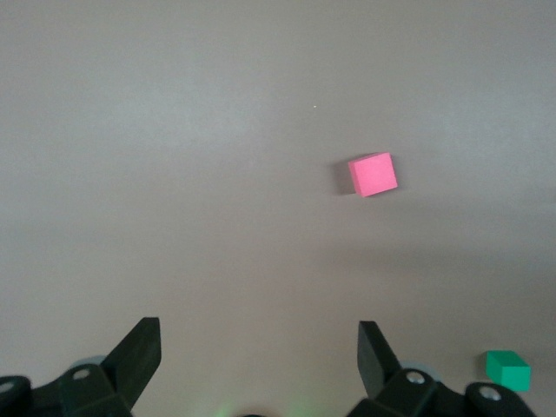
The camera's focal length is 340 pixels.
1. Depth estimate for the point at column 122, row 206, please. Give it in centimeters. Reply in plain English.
The point at column 122, row 206 is at a depth of 64.0 centimeters.
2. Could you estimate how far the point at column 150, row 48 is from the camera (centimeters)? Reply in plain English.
The distance from the camera to the point at column 150, row 48 is 58.9 centimeters.
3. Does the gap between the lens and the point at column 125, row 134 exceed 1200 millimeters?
No
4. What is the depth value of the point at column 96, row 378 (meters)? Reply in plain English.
The depth of the point at column 96, row 378 is 0.102 meters.
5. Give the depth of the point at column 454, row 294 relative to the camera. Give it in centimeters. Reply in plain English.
In this image, the depth of the point at column 454, row 294 is roughly 63.6 centimeters.
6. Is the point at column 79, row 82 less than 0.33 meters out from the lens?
No
